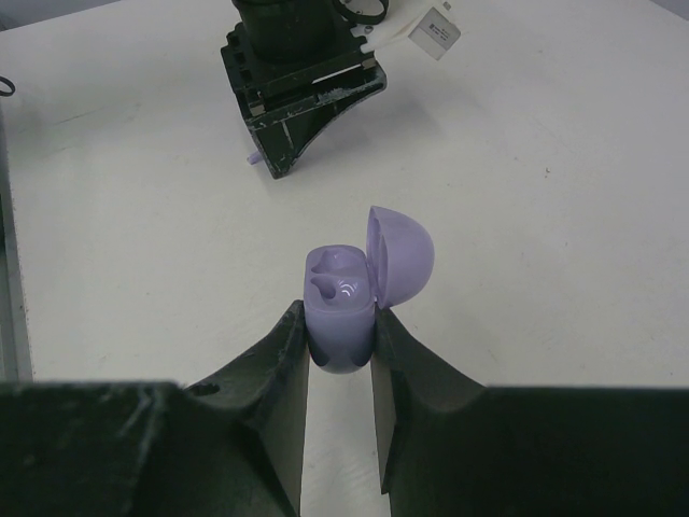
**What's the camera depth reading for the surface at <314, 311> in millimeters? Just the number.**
117

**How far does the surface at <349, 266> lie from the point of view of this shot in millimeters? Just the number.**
133

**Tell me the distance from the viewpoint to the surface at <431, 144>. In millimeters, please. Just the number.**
370

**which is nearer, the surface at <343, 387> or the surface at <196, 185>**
surface at <343, 387>

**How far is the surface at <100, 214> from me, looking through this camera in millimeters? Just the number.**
338

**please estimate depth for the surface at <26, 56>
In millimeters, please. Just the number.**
463

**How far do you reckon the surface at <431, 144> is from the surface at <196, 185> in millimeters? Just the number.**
206

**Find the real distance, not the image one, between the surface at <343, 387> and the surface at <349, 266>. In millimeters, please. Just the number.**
147

